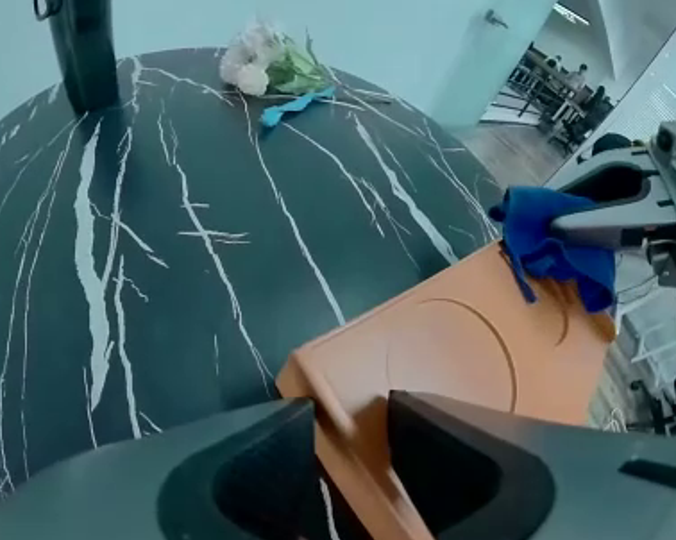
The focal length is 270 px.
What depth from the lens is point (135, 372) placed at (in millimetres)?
144

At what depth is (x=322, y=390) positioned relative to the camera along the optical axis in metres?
0.106

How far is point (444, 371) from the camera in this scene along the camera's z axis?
0.401 feet

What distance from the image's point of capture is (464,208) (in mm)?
332

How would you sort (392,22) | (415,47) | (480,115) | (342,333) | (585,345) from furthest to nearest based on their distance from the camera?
1. (480,115)
2. (415,47)
3. (392,22)
4. (585,345)
5. (342,333)

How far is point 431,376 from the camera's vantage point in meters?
0.120

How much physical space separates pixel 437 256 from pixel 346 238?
0.099 metres

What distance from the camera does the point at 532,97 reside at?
324.1cm

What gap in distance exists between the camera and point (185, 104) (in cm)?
29.5

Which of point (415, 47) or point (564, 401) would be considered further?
point (415, 47)

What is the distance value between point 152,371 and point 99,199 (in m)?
0.167

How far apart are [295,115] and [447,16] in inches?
62.15

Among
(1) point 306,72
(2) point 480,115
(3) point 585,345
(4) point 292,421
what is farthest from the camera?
(2) point 480,115

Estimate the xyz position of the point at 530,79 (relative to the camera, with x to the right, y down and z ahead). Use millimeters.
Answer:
(2937, -2915, 3033)

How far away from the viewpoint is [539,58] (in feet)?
8.989

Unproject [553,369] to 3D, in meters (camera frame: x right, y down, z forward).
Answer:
(0.132, 0.063, 0.135)

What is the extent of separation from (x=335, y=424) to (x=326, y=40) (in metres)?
1.410

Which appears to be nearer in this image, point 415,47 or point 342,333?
point 342,333

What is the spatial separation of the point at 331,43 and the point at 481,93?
1536 millimetres

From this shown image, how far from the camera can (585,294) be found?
0.174 m

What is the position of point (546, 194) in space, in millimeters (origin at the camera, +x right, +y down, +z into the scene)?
(165, -59, 176)

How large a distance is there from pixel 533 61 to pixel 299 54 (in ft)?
15.368

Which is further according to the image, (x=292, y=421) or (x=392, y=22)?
(x=392, y=22)
